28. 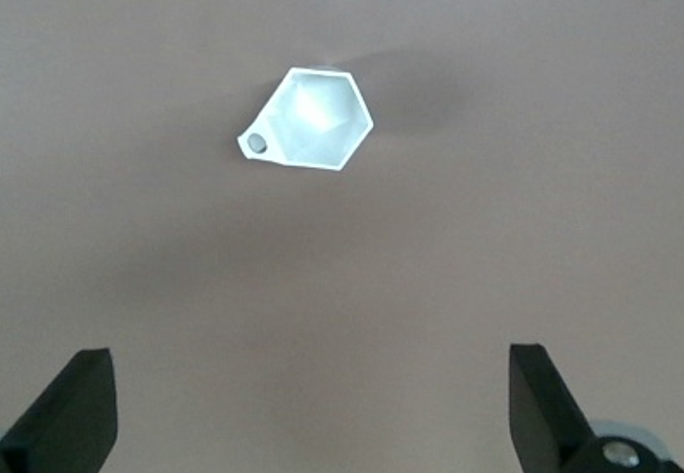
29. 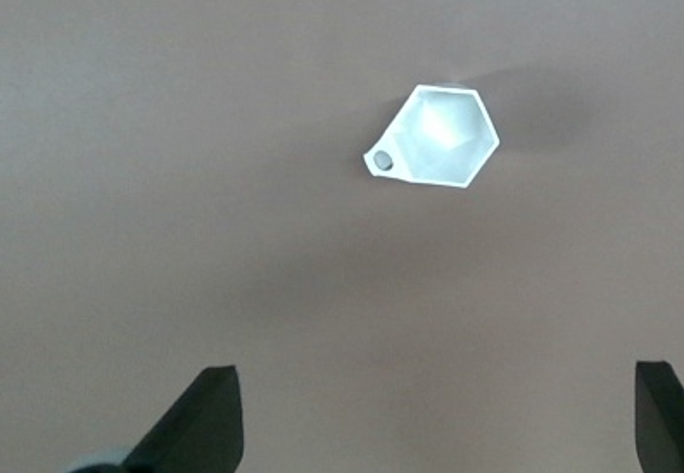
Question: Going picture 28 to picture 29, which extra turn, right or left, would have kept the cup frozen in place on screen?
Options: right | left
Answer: right

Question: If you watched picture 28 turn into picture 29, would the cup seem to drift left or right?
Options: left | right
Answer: right

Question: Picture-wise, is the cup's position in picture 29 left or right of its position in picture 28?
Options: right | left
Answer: right

